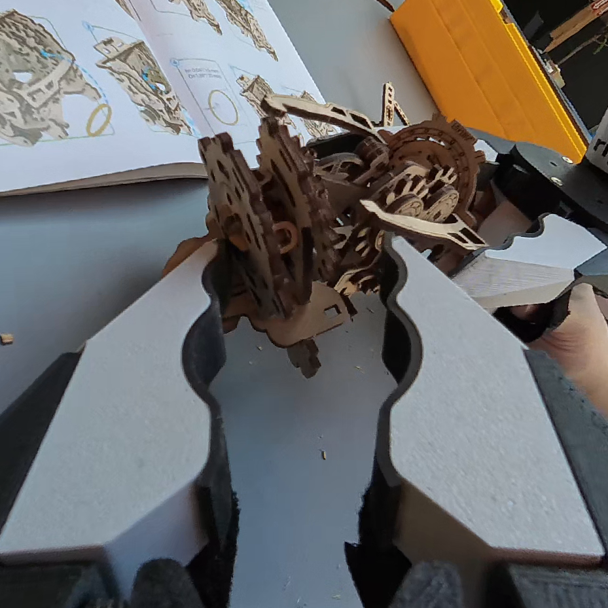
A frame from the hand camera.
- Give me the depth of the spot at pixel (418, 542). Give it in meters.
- approx. 0.072 m
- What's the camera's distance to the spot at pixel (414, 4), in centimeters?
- approx. 59.6 cm
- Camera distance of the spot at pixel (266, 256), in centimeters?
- approx. 12.3 cm
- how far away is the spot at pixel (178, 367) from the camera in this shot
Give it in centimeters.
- approx. 9.0 cm
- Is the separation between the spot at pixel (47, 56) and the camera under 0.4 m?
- yes
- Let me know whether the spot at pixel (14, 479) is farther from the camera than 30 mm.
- yes
